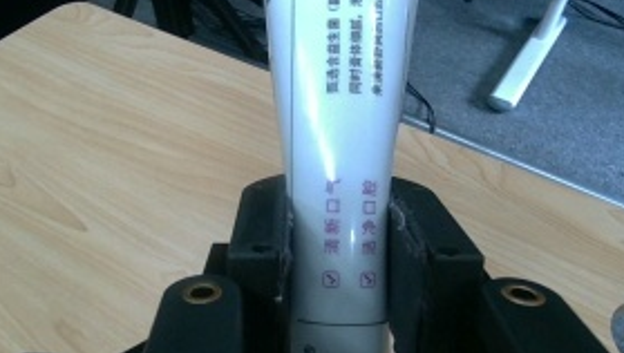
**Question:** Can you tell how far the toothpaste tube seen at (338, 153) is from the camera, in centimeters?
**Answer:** 8.8

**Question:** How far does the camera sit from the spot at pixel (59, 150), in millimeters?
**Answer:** 348

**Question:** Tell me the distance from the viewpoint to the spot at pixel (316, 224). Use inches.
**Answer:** 3.5

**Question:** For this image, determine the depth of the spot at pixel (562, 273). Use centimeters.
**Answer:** 28.8

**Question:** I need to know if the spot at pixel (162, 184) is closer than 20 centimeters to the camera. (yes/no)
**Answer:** No.

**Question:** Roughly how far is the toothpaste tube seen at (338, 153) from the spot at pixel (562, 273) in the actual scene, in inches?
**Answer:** 9.9

